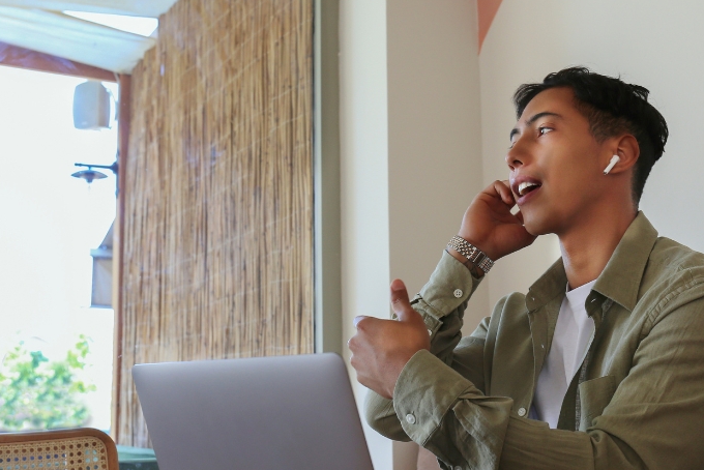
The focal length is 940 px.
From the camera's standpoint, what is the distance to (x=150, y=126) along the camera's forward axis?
2.40m

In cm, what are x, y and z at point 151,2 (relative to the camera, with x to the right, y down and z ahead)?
(-51, -59, 242)

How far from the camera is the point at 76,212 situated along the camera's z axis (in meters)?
2.22

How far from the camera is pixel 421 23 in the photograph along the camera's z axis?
2422 millimetres

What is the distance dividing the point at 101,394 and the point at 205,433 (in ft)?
4.66

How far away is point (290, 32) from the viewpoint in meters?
2.53

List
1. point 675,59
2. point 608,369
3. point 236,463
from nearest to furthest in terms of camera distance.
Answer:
point 236,463
point 608,369
point 675,59

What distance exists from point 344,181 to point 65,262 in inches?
28.0

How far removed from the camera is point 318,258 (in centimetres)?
239

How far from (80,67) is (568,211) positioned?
1339 millimetres

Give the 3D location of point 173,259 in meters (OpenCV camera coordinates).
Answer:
(-0.45, 0.06, 2.41)

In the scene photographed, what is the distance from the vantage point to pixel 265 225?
247 centimetres

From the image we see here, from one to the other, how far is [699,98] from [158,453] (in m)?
1.37

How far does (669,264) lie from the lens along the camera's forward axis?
122 centimetres

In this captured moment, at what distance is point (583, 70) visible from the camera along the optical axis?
5.00ft

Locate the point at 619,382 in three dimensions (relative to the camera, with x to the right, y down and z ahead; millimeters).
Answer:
(325, 179, 1116)

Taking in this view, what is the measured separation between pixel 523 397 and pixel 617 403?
0.32 meters

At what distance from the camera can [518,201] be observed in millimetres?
1483

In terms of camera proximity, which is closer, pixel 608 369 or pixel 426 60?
pixel 608 369

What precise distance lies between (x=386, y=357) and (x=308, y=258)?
4.65ft

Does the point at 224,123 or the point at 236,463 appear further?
the point at 224,123

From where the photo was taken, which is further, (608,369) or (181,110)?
(181,110)

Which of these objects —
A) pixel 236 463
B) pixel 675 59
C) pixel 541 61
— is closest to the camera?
pixel 236 463
